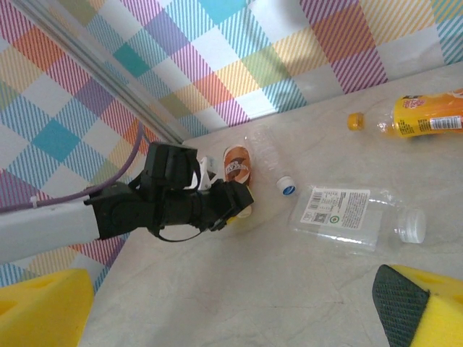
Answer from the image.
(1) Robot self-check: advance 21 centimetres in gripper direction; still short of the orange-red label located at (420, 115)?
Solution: yes
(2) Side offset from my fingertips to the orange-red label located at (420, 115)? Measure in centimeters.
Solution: Relative to the jaws, the side-to-side position of the orange-red label located at (420, 115) is 26.2 centimetres to the right.
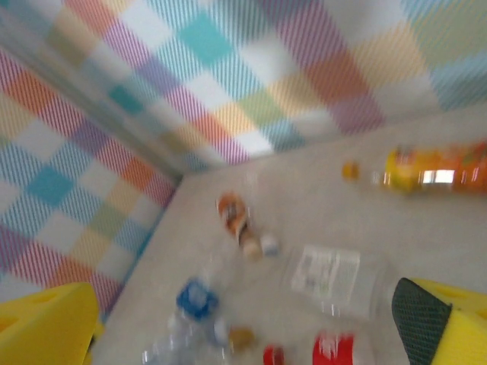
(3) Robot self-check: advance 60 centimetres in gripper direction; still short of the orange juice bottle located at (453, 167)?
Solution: no
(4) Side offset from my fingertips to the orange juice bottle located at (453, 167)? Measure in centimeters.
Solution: Relative to the jaws, the side-to-side position of the orange juice bottle located at (453, 167) is 25.4 centimetres to the right.
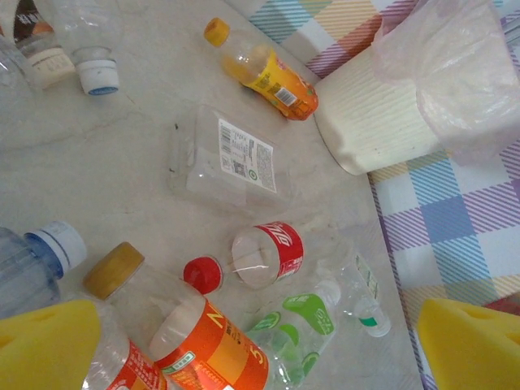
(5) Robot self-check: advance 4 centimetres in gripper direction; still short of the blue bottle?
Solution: yes
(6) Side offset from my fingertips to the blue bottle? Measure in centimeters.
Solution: Relative to the jaws, the side-to-side position of the blue bottle is 11.8 centimetres to the left.
